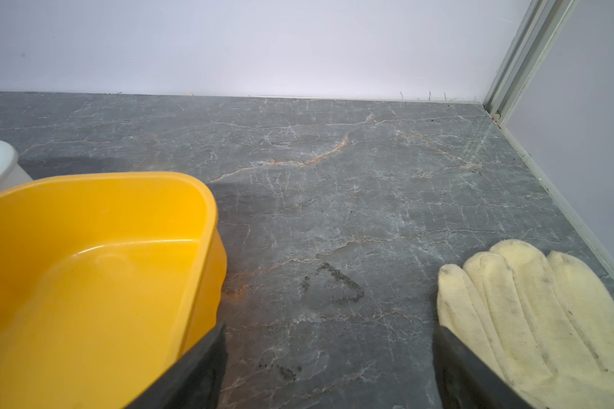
**Question:** Please estimate the fingertips' distance from the cream glove seen at (536,312). (Unit: inches)
**Answer:** Roughly 6.5 inches.

